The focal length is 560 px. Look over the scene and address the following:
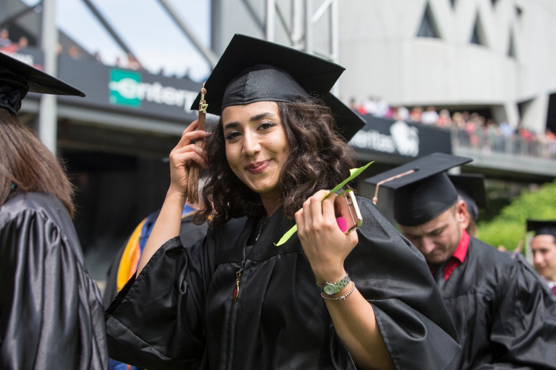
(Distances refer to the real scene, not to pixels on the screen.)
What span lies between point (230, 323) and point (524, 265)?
1.70m

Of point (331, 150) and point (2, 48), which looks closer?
point (331, 150)

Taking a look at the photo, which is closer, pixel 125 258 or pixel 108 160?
pixel 125 258

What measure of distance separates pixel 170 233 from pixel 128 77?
914cm

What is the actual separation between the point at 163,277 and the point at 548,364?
5.77 ft

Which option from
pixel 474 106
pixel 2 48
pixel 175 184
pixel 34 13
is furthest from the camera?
pixel 474 106

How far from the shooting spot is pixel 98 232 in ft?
64.2

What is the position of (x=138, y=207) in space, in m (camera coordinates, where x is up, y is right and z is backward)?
(-0.76, -4.81, -19.28)

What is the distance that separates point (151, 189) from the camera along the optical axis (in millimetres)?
18719

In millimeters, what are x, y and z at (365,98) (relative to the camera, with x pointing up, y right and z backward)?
(4281, 4292, -27609)

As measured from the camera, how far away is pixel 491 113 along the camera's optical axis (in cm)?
3272

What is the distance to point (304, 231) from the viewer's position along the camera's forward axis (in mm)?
1560

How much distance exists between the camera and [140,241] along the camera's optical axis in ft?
11.1

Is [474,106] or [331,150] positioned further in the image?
[474,106]

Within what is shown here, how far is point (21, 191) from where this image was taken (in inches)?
74.1

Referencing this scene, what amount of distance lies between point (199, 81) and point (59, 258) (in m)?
10.0

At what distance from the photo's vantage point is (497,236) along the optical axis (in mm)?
13547

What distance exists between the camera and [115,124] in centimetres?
1098

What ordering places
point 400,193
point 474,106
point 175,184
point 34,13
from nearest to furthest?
point 175,184 < point 400,193 < point 34,13 < point 474,106

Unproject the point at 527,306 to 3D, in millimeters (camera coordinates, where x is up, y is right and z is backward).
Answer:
(-583, 1190, -2676)

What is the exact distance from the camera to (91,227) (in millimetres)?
20016

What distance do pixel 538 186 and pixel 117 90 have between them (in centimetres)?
2212

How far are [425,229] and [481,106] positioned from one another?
101 ft
